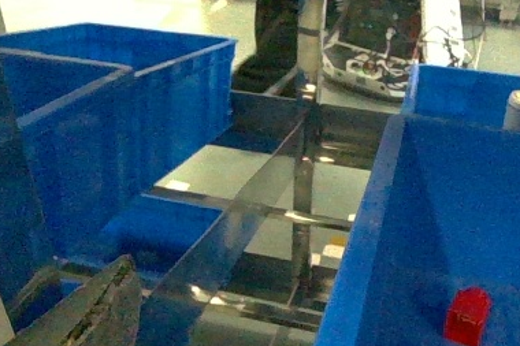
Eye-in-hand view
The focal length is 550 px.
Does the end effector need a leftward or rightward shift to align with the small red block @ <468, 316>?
Right
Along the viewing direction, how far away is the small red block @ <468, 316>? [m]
Around 0.482 m
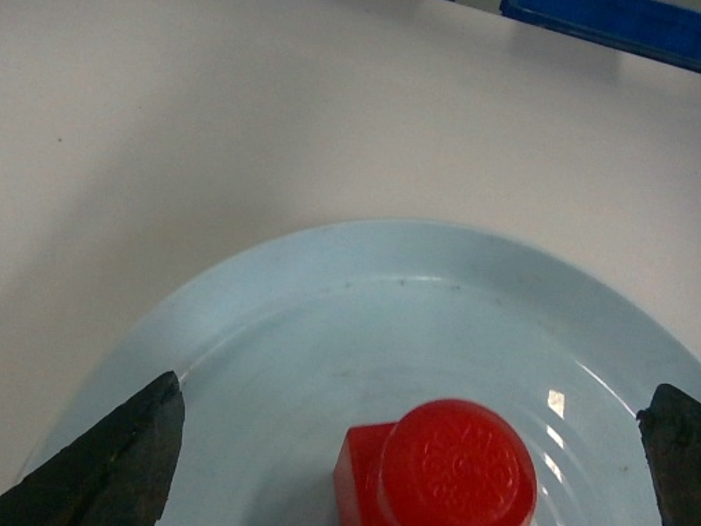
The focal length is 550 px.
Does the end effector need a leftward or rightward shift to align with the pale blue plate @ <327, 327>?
Left
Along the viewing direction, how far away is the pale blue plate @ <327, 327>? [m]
Around 0.165 m
